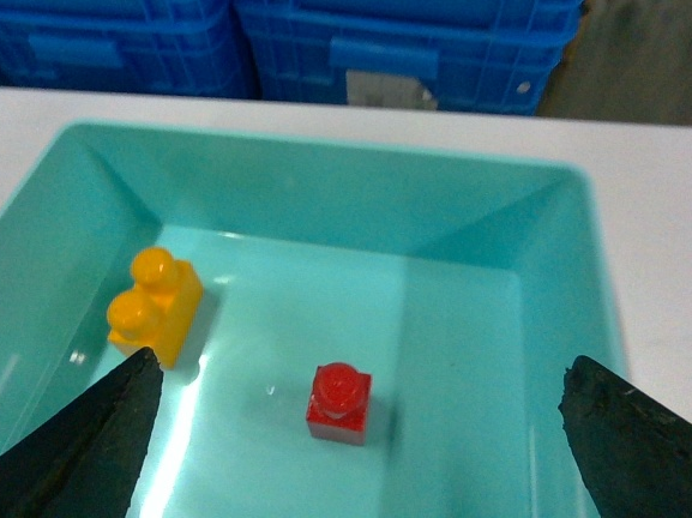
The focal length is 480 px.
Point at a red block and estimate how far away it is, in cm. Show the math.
Pixel: (338, 403)
Endpoints: (310, 396), (367, 407)
Apparent span = √((367 − 310)² + (407 − 396)²) = 58 px
True span ≈ 3.1 cm
Depth = focal length × true span / apparent span = 480 × 3.1 / 58 = 25.7 cm
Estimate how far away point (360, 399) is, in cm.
24.1
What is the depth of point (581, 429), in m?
0.094
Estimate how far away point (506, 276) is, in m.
0.329
